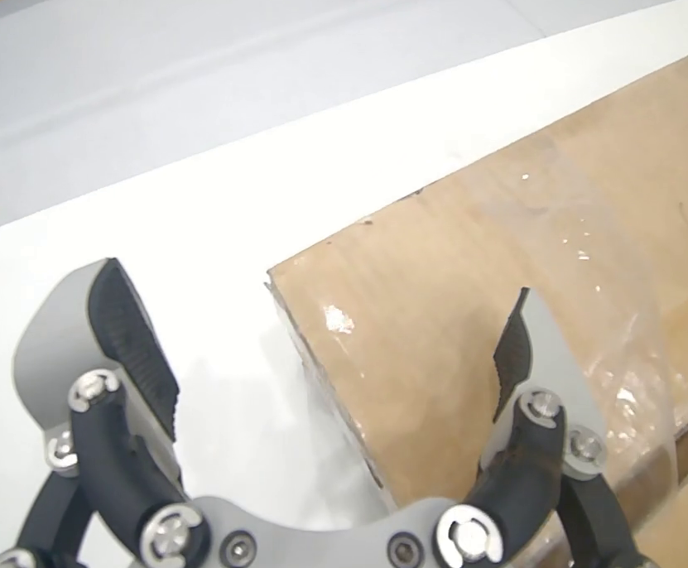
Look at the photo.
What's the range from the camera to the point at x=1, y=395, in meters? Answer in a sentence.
The distance from the camera to the point at x=1, y=395 is 0.280 m.

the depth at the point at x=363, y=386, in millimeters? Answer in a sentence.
The camera is separated from the point at x=363, y=386 by 135 mm.

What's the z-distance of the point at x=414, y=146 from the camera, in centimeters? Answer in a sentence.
Measured from the camera, the point at x=414, y=146 is 36.9 cm away.

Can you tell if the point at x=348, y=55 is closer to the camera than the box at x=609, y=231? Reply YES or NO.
NO

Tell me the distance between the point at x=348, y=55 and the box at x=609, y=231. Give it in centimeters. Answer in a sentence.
The distance of the point at x=348, y=55 from the box at x=609, y=231 is about 138.9 cm.

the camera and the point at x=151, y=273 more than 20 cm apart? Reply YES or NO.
YES

